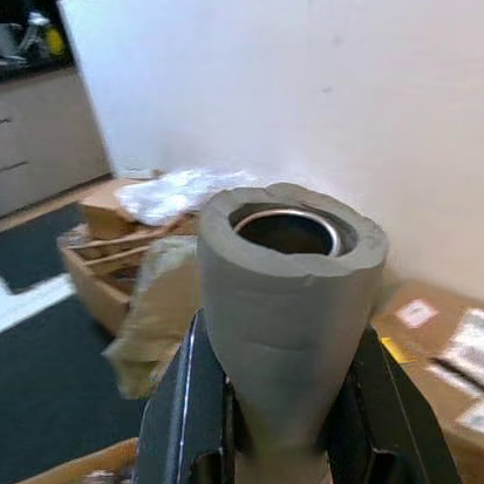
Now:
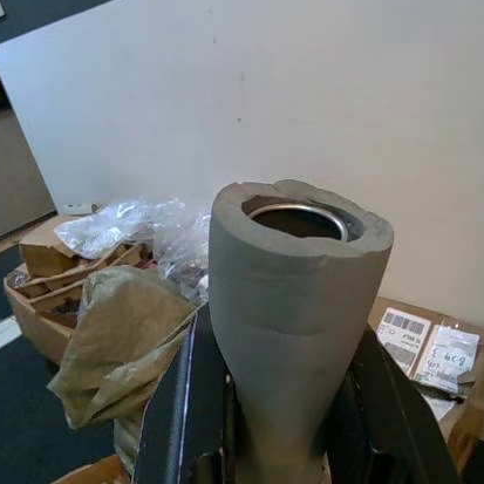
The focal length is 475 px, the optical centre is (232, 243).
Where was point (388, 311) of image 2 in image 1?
[469, 312]
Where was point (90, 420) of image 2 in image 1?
[147, 392]
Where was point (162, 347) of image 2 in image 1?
hidden
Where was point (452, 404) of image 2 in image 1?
out of view
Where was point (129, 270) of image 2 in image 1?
[195, 240]
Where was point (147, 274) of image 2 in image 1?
hidden
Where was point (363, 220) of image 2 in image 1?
on the gripper
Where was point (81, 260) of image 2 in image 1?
[141, 226]
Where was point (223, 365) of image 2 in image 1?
on the gripper
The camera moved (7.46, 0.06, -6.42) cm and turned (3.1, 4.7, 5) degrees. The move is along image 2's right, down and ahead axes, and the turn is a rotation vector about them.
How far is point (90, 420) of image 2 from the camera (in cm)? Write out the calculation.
Same point in image 1: (147, 392)
Lens distortion: small
Without the rotation = (147, 392) rotated by (-3.1, -4.7, -5) degrees = (119, 433)
Parallax in x = 119 - 90 = 29 px
Pixels from centre = 119 - 232 = -113 px
Depth = (focal length * move right - pixels from centre * move ahead) / parallax = (475 * 7.46 - (-113) * (-6.42)) / 29 = (3543.5 - 725.46) / 29 = 2818.04 / 29 = 97.2 cm
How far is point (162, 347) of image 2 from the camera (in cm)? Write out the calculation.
Same point in image 1: hidden, so can't triangulate
Depth ~ 96.3 cm
